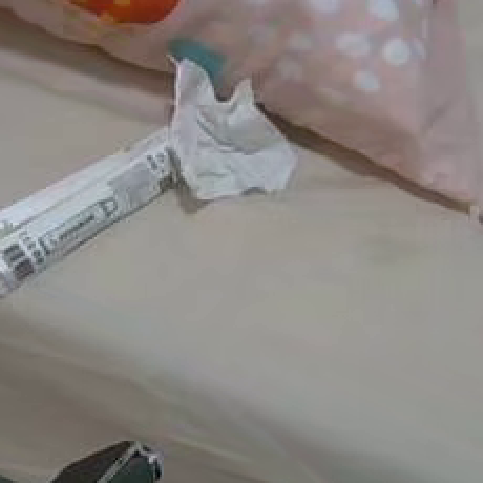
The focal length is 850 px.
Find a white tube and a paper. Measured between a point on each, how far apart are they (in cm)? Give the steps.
White tube: pixel (124, 181), depth ≈ 45.6 cm
Paper: pixel (232, 154), depth ≈ 47.4 cm
Difference in the image plane ≈ 5.8 cm
Depth difference = 47.4 - 45.6 = 1.8 cm
Total distance = sqrt(difference in the image plane^2 + depth difference^2) = sqrt(5.8^2 + 1.8^2) = 6.1 cm
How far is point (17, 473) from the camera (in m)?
0.53
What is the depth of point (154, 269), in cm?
44.2
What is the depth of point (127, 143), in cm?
47.9
